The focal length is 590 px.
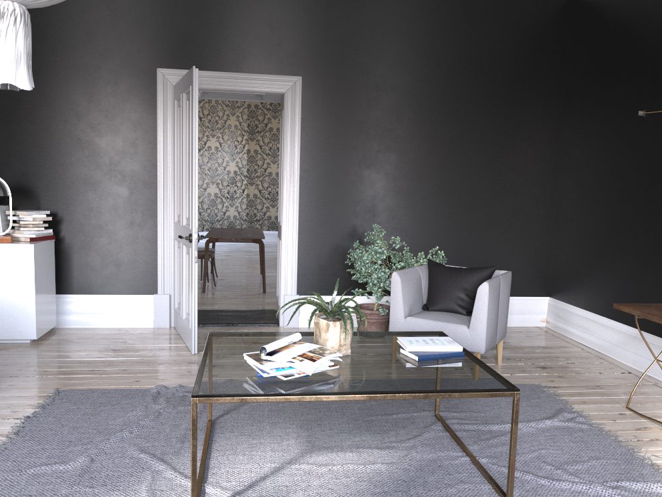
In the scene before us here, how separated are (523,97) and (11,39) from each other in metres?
4.99

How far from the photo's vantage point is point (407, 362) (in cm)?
301

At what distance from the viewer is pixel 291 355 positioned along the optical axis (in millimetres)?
2698

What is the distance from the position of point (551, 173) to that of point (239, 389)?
494 cm

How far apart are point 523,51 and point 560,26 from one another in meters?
0.48

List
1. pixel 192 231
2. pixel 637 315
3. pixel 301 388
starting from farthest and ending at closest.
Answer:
pixel 192 231 > pixel 637 315 > pixel 301 388

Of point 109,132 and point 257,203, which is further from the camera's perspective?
point 257,203

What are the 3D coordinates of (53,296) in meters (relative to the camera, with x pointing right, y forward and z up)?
(-2.64, 5.62, -0.46)

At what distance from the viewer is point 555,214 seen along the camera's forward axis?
6.42m

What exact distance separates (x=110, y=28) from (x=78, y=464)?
13.8 feet

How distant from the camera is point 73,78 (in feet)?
18.4

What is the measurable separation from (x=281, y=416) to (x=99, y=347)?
2.26m

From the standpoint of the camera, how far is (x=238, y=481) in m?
2.86

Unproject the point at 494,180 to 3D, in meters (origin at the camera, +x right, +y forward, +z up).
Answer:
(1.74, 6.29, 0.72)

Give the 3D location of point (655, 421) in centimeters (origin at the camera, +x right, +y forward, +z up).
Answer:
(207, 374, -110)

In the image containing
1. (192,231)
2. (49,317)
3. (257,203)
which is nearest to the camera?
(192,231)

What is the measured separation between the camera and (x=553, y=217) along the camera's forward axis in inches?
253

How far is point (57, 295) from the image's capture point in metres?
5.79

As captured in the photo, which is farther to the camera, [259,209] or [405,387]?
[259,209]

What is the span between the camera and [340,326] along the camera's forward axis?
9.98ft

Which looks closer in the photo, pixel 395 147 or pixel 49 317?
pixel 49 317

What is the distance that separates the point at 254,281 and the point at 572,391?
550 centimetres

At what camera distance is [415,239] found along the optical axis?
6240mm
